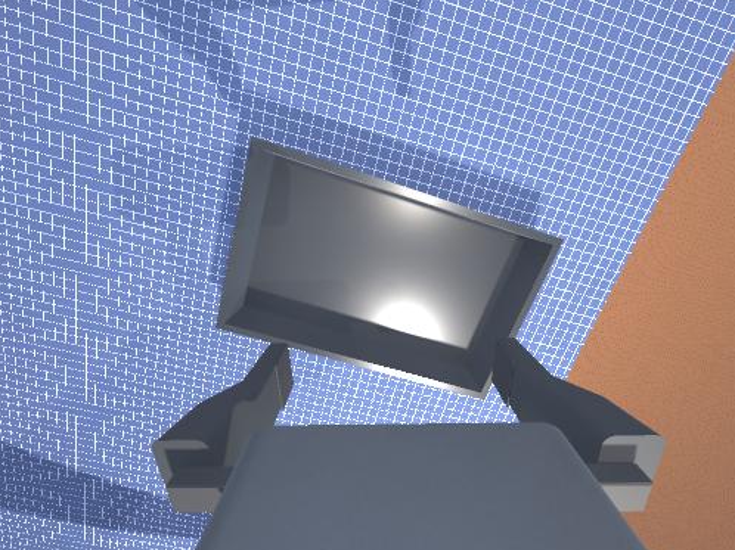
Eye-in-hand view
Order point x=591, y=159 and point x=388, y=409 by distance to the camera: which is closest? Answer: Point x=591, y=159.
Give me the range from the camera to the tray located at x=377, y=272. Answer: 288 millimetres.
Is point x=729, y=227 or is point x=332, y=70 the farther one from the camera? Answer: Point x=729, y=227.
Let me know whether point x=437, y=239 is farther from the camera than 370 millimetres. (yes/no) Answer: No.
distance from camera to point x=89, y=199? Answer: 270 millimetres.
Find the depth of point x=701, y=422. Answer: 1409 millimetres.
